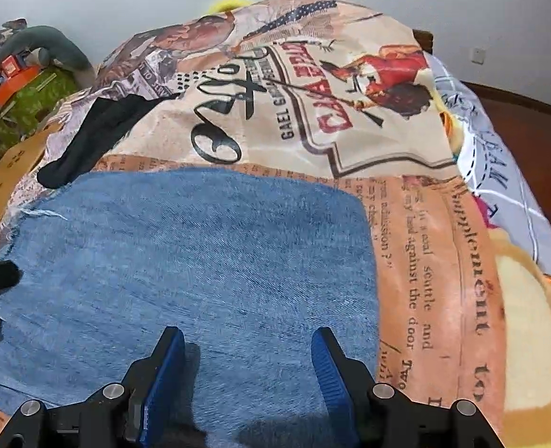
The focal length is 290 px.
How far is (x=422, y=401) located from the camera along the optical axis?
0.14 metres

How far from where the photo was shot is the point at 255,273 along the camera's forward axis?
6.16 inches

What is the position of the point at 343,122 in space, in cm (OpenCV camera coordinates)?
(7.1, -10.5, 28.5)

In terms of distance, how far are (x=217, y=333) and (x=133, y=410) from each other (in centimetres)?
7.2

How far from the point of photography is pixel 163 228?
6.75 inches

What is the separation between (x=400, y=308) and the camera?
0.19 m

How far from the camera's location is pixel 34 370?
0.10 m

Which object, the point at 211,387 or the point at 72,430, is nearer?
the point at 72,430

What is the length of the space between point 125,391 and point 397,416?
2.97 inches

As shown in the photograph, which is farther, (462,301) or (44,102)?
(44,102)

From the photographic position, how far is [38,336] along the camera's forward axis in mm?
109

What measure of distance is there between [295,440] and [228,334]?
0.195ft

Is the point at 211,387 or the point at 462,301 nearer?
the point at 211,387

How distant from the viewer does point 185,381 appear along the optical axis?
0.11 meters

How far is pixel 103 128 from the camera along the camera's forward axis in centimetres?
47.8

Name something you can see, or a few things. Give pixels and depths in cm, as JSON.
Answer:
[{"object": "bedspread", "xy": [350, 91], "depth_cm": 33.0}]

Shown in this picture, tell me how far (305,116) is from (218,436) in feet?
0.94

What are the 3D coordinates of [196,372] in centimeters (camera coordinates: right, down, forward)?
(-3.4, 6.4, 11.3)
